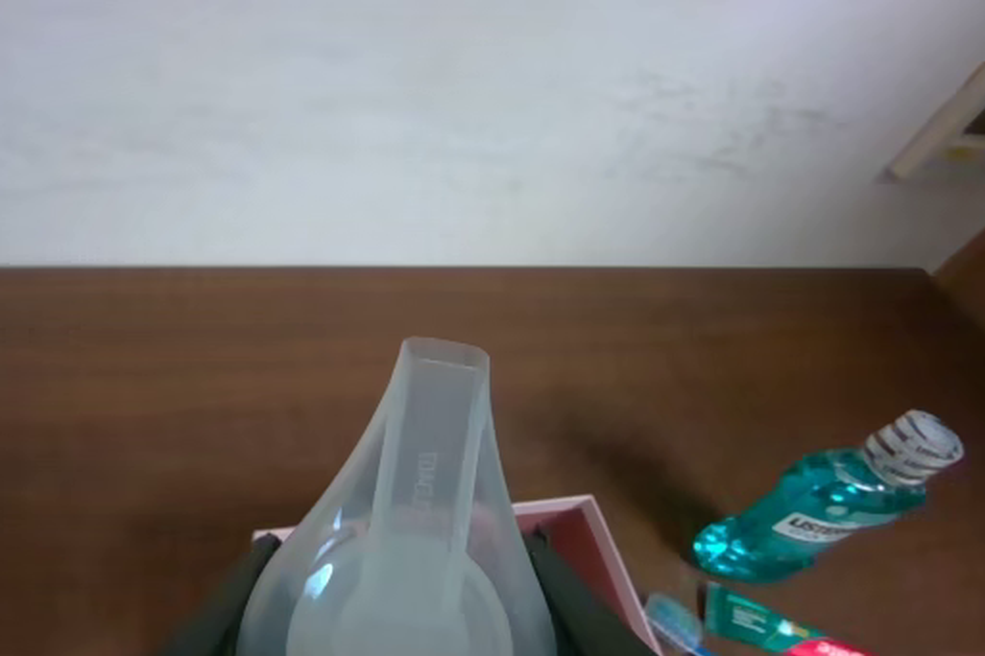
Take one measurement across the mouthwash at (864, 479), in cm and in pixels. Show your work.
Real size ≈ 17.9 cm
Edges: (703, 568), (954, 431)
Size in the image = √((954 − 703)² + (568 − 431)²) = 286 px
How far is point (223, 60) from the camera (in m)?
0.410
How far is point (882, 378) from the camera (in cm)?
64.8
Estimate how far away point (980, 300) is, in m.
0.779
